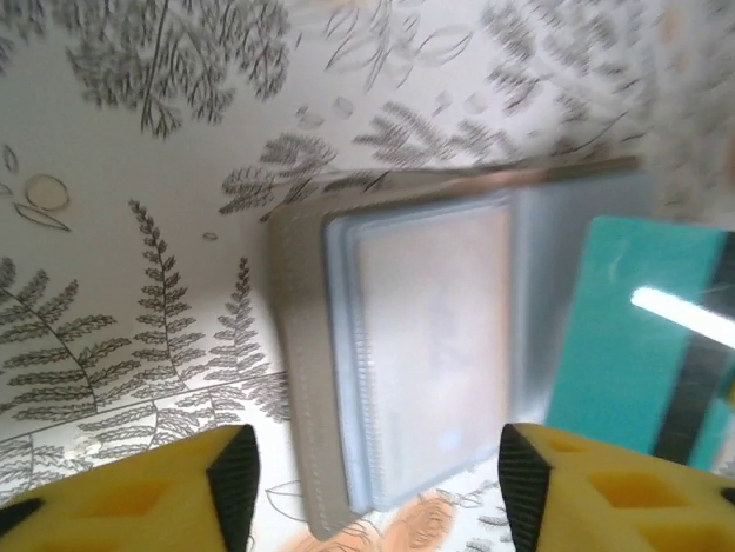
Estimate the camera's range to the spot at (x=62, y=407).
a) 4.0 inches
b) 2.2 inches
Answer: a) 4.0 inches
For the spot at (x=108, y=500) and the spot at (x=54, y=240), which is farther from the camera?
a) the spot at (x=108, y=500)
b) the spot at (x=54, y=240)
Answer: b) the spot at (x=54, y=240)
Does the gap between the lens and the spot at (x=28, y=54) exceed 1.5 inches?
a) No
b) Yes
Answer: b) Yes
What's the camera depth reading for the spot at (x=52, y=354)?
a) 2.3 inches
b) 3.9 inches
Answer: b) 3.9 inches
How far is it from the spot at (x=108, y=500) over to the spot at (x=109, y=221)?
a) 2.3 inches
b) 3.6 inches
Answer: a) 2.3 inches
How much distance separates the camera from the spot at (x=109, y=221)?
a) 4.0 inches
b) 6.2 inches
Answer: a) 4.0 inches
